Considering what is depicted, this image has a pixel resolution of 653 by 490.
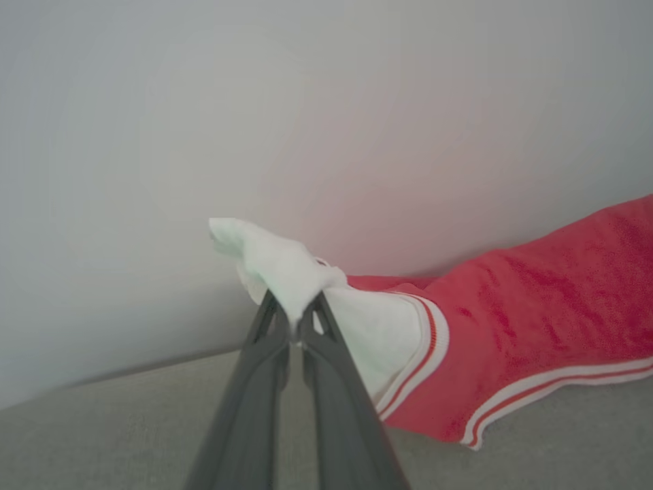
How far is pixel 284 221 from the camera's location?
282 mm

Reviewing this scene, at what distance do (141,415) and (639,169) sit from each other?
0.47 m

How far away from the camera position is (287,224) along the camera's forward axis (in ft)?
0.93

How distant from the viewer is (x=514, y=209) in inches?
12.50

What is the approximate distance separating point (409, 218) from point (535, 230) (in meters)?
0.14

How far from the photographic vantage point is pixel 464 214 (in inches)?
12.28

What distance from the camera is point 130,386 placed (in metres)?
0.25

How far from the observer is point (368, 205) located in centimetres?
29.0

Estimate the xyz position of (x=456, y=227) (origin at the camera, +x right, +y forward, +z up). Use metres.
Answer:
(0.120, 0.321, 0.016)

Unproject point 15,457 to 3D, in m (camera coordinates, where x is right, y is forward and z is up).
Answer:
(-0.221, 0.213, -0.153)

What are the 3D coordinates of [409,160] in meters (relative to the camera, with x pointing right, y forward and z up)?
(0.066, 0.274, 0.068)

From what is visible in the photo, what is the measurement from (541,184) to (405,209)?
0.12 m

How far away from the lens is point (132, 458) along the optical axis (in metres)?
0.21

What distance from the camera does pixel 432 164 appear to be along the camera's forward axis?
0.28m

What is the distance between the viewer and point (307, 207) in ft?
0.92
